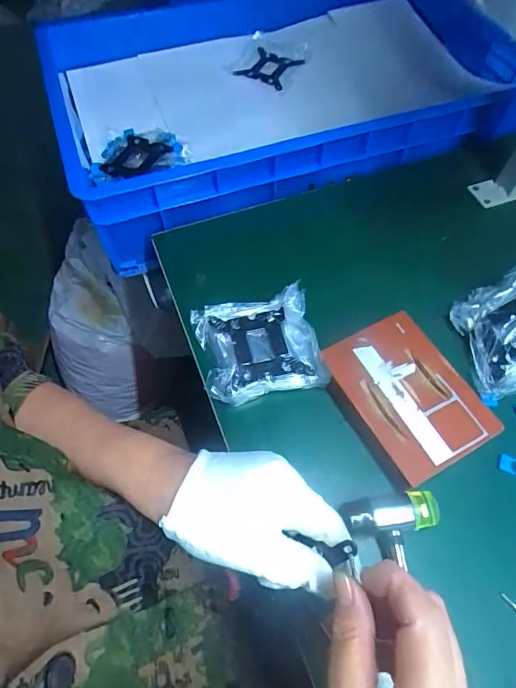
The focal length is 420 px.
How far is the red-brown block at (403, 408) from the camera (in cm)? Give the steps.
Endpoints: (360, 330), (454, 463)
True size ≈ 14.7 cm
Size in the image = √((454 − 360)² + (463 − 330)²) = 163 px
Distance from the camera = focal length × true size / size in the image = 420 × 14.7 / 163 = 37.9 cm
